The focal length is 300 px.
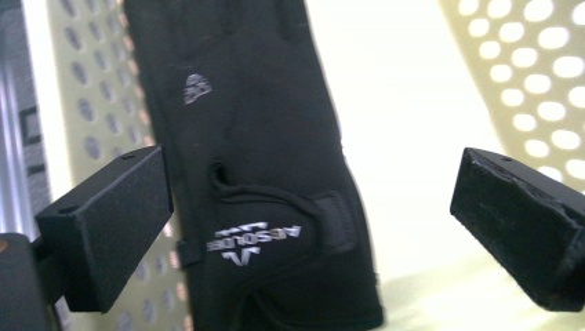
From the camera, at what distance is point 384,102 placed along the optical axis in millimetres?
180

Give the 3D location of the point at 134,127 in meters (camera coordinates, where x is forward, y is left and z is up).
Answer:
(0.140, 0.074, 0.018)

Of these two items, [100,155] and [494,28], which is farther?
[494,28]

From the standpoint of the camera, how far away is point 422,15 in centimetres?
19.5

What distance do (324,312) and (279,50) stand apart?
0.13m

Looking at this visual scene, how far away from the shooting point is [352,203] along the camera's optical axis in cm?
13.4

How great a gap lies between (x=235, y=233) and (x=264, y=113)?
0.187 feet

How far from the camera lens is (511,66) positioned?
160mm

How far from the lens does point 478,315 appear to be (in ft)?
0.51

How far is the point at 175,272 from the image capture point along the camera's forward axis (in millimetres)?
135

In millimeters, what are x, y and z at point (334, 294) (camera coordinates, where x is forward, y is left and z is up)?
(128, -19, -56)

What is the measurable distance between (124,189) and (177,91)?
9.6cm

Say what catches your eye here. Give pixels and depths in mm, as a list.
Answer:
- black glove (262, 171): 135 mm

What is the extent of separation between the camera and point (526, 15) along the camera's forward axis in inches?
5.69

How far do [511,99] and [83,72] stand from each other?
0.21m

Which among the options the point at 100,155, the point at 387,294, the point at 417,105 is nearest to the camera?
the point at 100,155

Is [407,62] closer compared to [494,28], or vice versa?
[494,28]

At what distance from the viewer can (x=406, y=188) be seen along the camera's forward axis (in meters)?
0.17
